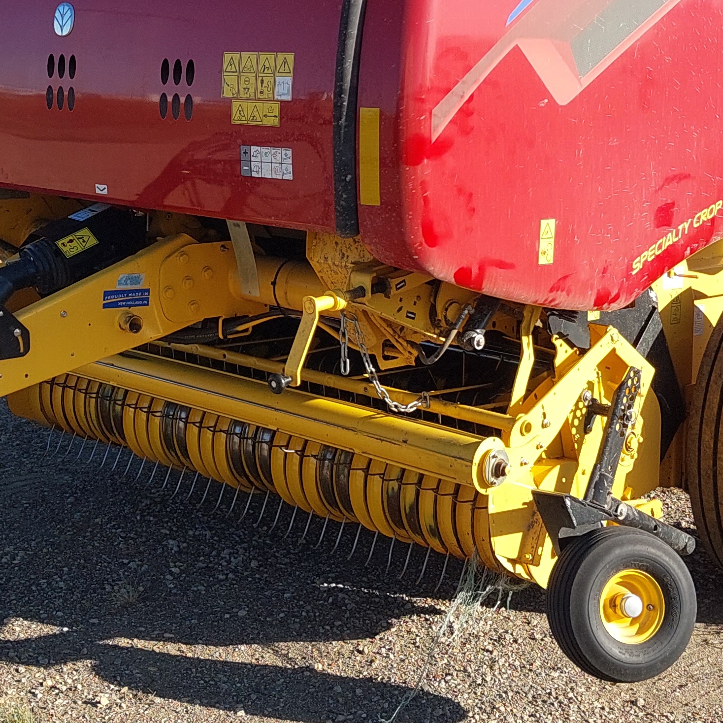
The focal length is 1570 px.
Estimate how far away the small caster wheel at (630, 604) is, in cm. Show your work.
Edge pixels: (620, 525), (620, 681)
True size ≈ 37.9 cm
Size in pixels = 681 - 525 = 156 px
Depth = focal length × true size / size in pixels = 1570 × 37.9 / 156 = 381.4 cm
